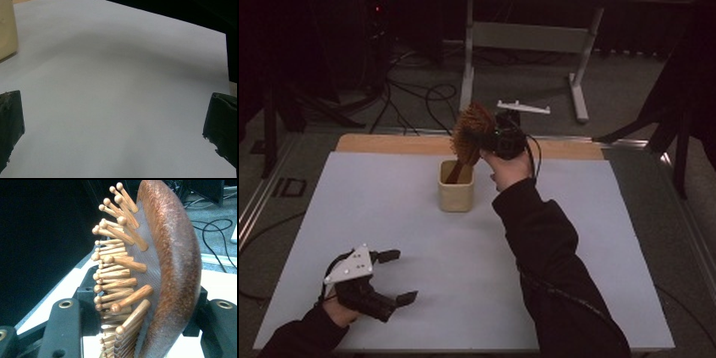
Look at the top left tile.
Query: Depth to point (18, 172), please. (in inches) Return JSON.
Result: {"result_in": 5.4}
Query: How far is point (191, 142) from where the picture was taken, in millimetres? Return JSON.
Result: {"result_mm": 204}
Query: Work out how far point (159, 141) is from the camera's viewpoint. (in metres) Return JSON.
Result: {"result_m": 0.195}
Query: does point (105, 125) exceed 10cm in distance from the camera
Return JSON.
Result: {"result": true}
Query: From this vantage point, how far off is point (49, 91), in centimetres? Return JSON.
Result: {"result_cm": 21.8}
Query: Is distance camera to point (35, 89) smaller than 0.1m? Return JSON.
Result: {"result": false}
